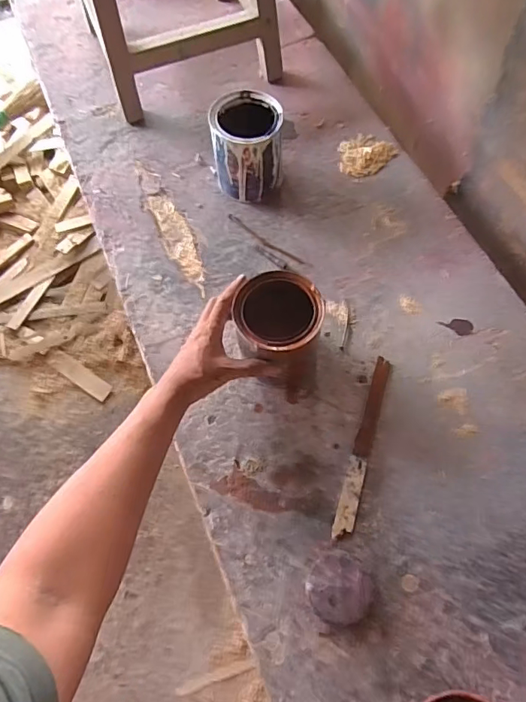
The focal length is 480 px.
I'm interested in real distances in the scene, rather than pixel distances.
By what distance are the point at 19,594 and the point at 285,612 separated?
33.2 cm

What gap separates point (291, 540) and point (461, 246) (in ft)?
1.702

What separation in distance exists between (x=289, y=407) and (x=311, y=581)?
21.6 cm

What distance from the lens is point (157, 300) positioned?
73.3cm

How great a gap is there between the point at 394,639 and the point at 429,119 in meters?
0.914

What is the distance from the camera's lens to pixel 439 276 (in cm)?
73.8

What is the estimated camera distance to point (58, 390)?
1512mm

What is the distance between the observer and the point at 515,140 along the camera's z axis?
2.387ft

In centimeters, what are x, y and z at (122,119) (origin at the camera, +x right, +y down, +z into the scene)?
(-26.4, -43.3, 89.1)

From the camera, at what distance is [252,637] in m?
0.544

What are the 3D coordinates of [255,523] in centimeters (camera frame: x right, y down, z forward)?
(-0.9, 21.6, 59.5)

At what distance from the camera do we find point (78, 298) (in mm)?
1628

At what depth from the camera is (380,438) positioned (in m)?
0.631

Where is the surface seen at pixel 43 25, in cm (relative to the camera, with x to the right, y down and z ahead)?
(-47.3, -69.9, 102.2)

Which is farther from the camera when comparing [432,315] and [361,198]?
[361,198]

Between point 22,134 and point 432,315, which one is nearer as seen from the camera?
point 432,315

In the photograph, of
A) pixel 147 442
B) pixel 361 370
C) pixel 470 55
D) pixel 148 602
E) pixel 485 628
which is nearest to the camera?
pixel 147 442

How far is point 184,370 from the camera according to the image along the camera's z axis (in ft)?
1.785

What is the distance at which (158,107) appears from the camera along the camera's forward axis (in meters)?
0.903

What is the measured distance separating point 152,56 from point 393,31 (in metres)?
0.488

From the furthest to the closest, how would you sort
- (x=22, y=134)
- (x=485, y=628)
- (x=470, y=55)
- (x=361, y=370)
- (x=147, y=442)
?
(x=22, y=134), (x=470, y=55), (x=361, y=370), (x=485, y=628), (x=147, y=442)

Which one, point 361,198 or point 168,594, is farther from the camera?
point 168,594

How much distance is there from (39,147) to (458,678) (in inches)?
82.33
